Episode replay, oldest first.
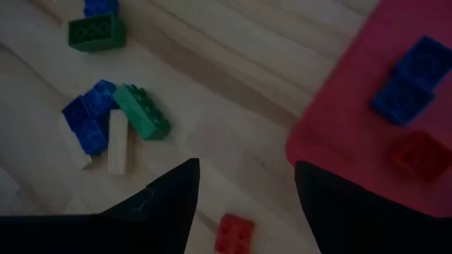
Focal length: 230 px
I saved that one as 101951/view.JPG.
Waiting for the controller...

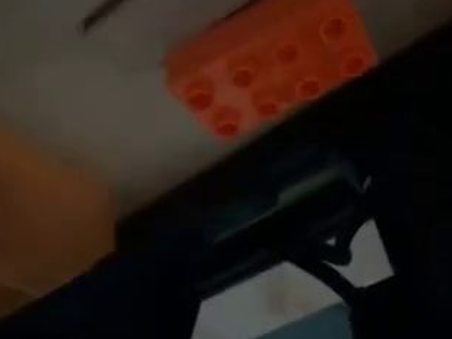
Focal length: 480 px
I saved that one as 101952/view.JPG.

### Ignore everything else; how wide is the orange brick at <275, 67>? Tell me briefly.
0.037 metres

